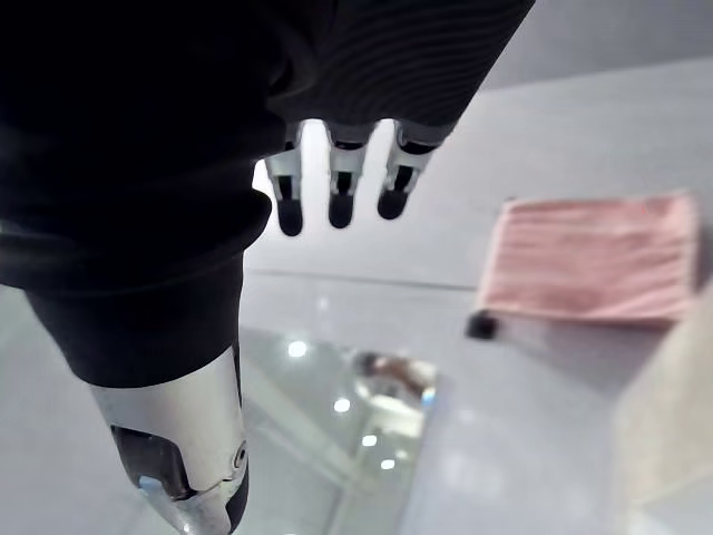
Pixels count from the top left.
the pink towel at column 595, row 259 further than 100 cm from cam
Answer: No.
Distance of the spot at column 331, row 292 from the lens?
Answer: Around 101.2 cm.
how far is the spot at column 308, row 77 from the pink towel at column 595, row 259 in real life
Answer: Around 78.5 cm.
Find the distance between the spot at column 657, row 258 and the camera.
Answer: Around 65.9 cm.
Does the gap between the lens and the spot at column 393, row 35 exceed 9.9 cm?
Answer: No.
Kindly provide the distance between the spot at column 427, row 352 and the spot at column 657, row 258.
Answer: Around 49.0 cm.
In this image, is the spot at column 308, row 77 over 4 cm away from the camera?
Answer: Yes.
